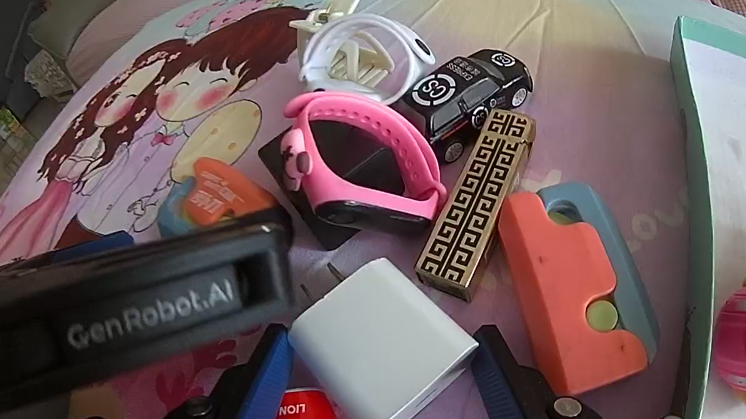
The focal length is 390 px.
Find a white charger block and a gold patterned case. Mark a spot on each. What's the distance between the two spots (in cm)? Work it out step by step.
White charger block: pixel (376, 341), depth ≈ 10.4 cm
Gold patterned case: pixel (459, 243), depth ≈ 12.8 cm
Gap in the image plane ≈ 3.9 cm
Depth gap = 12.8 − 10.4 = 2.4 cm
Straight-line distance = √(gap in the image plane² + depth gap²) = √(3.9² + 2.4²) = 4.6 cm
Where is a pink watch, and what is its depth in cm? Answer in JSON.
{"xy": [344, 203], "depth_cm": 12.1}
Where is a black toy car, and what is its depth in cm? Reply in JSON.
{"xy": [449, 105], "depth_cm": 14.7}
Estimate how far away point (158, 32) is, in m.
0.375
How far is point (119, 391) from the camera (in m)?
0.138
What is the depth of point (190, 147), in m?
0.219
